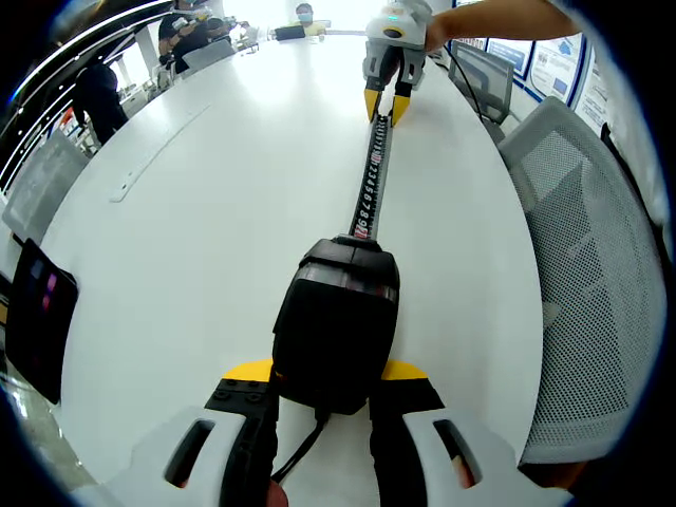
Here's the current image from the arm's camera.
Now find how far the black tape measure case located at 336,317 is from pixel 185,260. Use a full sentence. A string stretched from pixel 185,260 to the black tape measure case located at 336,317 would measure 0.19 m.
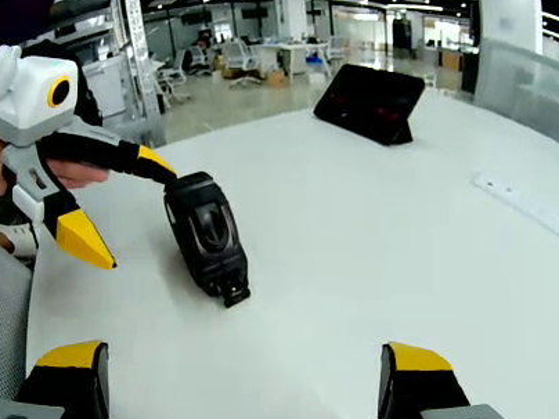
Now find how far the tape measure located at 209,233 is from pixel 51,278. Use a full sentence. A string stretched from pixel 51,278 to the tape measure located at 209,233 would measure 0.21 m.
